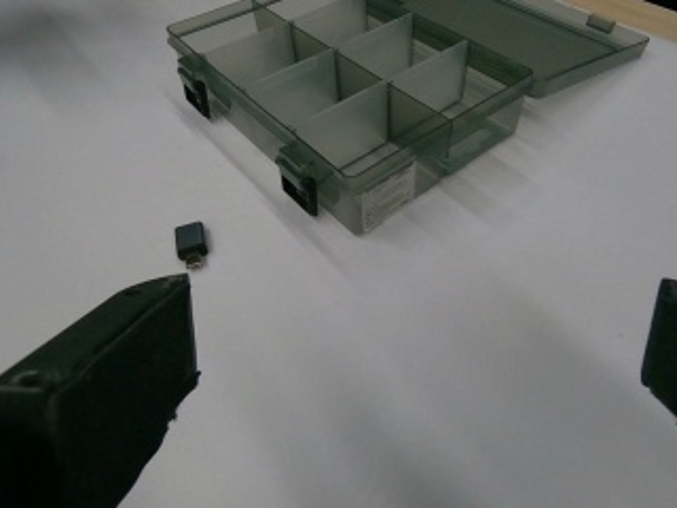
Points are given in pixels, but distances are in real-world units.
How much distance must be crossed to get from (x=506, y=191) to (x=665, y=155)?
3.87 inches

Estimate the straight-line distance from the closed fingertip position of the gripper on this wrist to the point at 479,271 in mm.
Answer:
115

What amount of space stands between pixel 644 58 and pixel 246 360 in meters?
0.337

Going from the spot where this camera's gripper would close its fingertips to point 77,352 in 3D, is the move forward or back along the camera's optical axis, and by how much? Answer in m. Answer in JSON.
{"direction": "back", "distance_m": 0.047}

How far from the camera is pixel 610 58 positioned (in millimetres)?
299

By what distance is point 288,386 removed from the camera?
0.190 m

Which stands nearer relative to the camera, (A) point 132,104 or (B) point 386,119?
(B) point 386,119

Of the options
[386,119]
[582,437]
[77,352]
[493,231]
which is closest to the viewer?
[77,352]

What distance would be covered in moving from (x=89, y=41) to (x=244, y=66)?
0.190 meters

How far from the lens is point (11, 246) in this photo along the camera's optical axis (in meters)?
0.258

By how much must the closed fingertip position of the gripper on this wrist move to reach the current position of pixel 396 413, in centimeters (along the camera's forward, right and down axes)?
(6.7, 0.6, 5.6)

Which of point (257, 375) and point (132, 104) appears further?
point (132, 104)

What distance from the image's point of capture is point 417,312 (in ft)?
0.672

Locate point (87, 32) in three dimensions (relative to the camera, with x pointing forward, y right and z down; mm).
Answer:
(411, -215, -191)

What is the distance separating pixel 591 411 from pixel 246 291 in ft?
0.512

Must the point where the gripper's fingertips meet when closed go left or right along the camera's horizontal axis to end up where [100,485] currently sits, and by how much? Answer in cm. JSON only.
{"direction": "left", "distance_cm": 5.0}

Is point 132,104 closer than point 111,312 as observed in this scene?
No

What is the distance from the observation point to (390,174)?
21.4 cm

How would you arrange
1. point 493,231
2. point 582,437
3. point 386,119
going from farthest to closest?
1. point 386,119
2. point 493,231
3. point 582,437

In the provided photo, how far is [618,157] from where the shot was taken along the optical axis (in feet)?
0.828

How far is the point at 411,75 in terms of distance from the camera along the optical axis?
0.255m

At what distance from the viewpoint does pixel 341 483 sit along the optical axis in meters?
0.165

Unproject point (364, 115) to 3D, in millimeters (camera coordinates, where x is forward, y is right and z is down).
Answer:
(252, 15, -76)

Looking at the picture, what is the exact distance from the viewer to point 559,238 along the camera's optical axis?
0.728 feet

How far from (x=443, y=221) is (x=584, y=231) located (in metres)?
0.071

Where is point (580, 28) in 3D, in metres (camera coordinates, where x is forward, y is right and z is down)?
(0.337, 0.186, -0.173)

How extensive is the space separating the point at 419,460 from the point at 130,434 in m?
0.123
